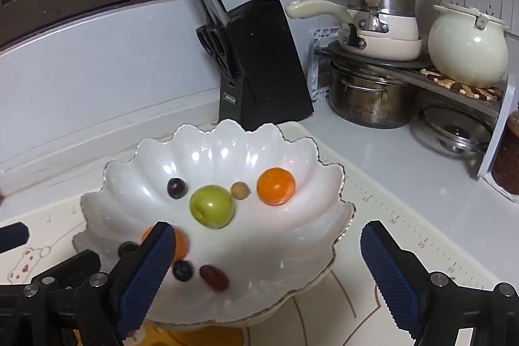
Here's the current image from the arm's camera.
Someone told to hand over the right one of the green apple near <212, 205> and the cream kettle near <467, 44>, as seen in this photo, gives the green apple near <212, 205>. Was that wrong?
yes
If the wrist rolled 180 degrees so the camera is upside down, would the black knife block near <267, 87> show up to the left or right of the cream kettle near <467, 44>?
right
